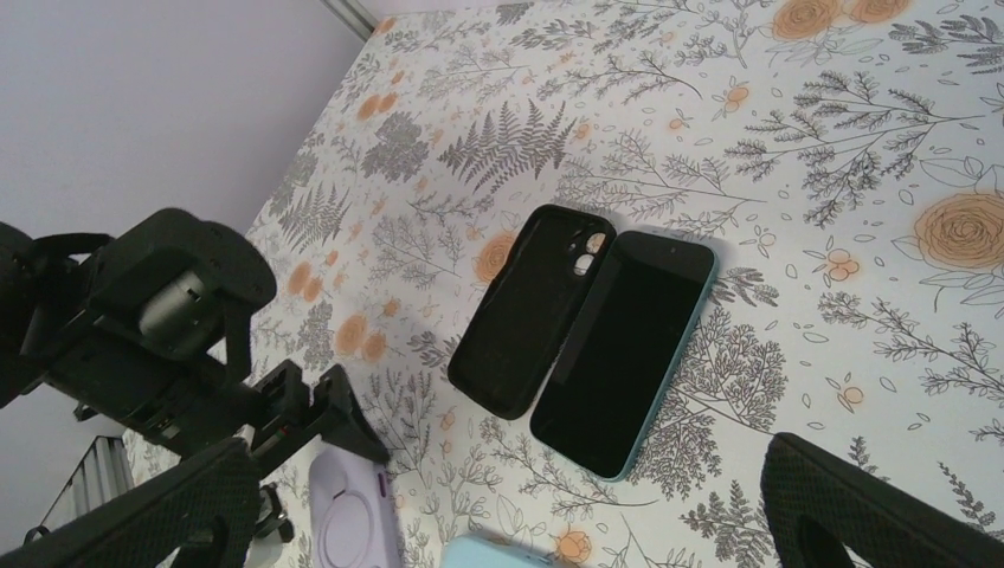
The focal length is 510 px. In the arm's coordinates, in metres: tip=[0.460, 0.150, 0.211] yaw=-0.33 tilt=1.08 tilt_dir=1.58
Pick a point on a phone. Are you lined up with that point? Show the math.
Phone: at (615, 366)
Spot straight below the gripper: (745, 544)
Error right in the picture ≈ -0.050 m
Error up in the picture ≈ 0.097 m
Picture right, in the arm's axes = (cos(yaw), sin(yaw)) = (cos(-0.33), sin(-0.33)) = (0.946, -0.324)
Picture up, in the arm's axes = (-sin(yaw), cos(yaw)) = (0.324, 0.946)
Move = error right × picture right + error up × picture up = -0.050 × (0.946, -0.324) + 0.097 × (0.324, 0.946) = (-0.016, 0.108) m
New position = tip + move = (0.460, 0.150) + (-0.016, 0.108) = (0.444, 0.258) m
Distance to move = √((-0.016)² + 0.108²) = 0.109 m
Lined up (within 0.02 m)? 0.109 ≥ 0.02, so no
